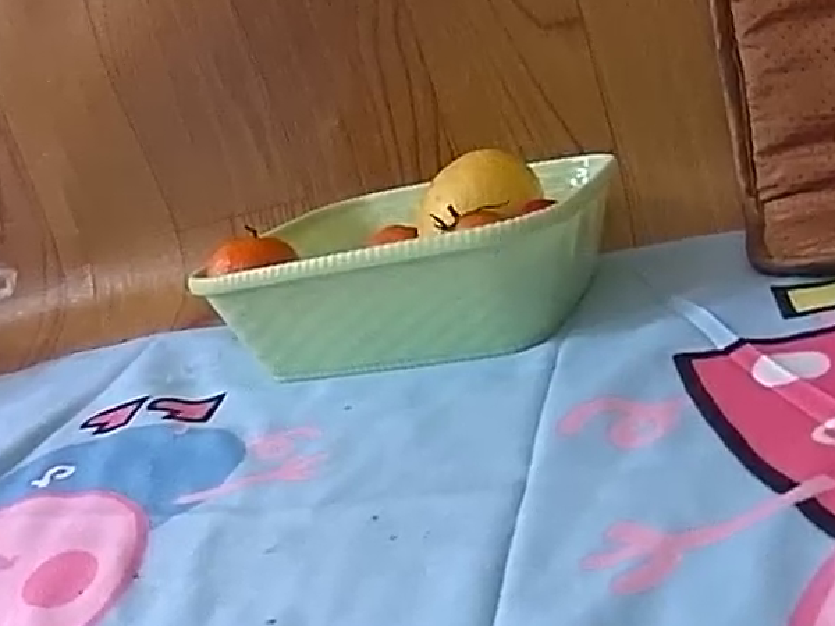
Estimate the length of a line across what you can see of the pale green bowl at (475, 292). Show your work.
Physical span: about 16.3 cm
Opposite edges: (220, 315), (599, 242)
Span in pixels = sqrt((599 - 220)^2 + (315 - 242)^2) = 386 px
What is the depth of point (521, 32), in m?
0.516
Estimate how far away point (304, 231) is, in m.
0.545
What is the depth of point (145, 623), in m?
0.287
